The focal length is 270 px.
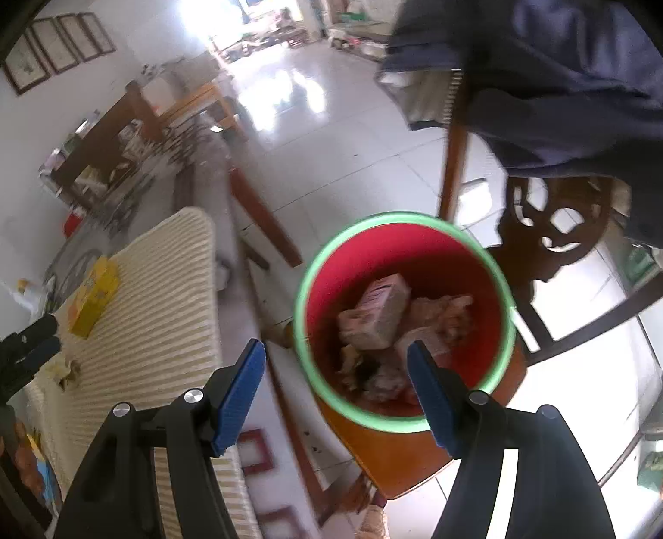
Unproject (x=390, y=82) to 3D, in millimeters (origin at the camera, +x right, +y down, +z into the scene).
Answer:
(105, -338, 381)

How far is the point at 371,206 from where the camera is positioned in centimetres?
123.4

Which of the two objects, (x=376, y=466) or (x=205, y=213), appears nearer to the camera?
(x=205, y=213)

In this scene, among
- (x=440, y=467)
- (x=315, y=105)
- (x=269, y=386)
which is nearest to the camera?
(x=269, y=386)

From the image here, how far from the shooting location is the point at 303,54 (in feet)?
9.540

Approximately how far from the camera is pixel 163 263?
0.295m

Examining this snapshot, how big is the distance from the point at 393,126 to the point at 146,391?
5.807 ft

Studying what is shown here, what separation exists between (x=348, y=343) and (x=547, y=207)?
35.0 centimetres

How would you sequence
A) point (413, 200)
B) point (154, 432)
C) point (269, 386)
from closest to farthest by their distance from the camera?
point (154, 432), point (269, 386), point (413, 200)

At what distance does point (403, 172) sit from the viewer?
1287 millimetres

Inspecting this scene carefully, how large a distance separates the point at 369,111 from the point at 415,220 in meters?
1.722

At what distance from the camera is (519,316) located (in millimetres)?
407

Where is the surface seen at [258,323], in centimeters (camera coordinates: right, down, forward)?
(-7.5, 5.5, 26.0)

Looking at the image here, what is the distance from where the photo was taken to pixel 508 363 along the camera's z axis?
0.423 m

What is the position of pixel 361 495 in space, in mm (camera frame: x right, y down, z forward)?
(50, 390, 331)

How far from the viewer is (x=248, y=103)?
2.382 meters

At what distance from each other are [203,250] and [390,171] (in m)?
1.236

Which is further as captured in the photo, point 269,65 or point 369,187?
point 269,65

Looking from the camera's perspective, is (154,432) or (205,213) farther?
(205,213)

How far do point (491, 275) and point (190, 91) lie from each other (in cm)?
338.4

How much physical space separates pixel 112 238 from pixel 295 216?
0.989 meters

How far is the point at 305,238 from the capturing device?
124.5cm

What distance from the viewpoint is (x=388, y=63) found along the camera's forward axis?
32.5 centimetres
